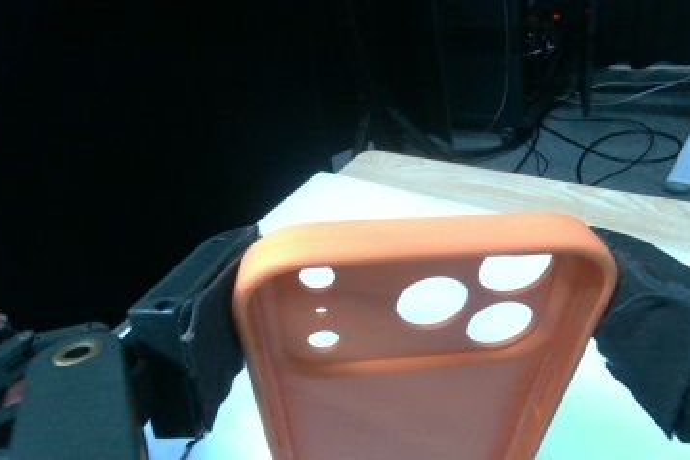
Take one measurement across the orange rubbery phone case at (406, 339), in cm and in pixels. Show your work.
True size ~ 6.9 cm
Edge pixels: (245, 346), (591, 332)
Apparent size = sqrt((591 - 245)**2 + (346 - 332)**2) = 346 px
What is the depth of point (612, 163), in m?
1.45
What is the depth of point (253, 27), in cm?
116.4
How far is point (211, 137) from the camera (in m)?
1.11
